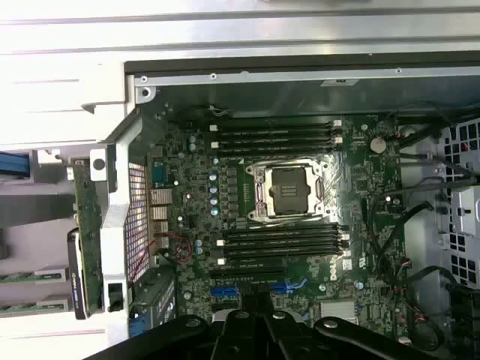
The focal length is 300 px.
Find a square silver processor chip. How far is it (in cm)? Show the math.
Position in the image: (289, 187)
Edge pixels: (255, 191), (323, 188)
Size in the image = √((323 − 255)² + (191 − 188)²) = 68 px
True size ≈ 8.3 cm
Depth = focal length × true size / size in the image = 300 × 8.3 / 68 = 36.6 cm
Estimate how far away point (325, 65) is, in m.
0.215
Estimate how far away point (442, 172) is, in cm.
37.7
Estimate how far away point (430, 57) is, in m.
0.218
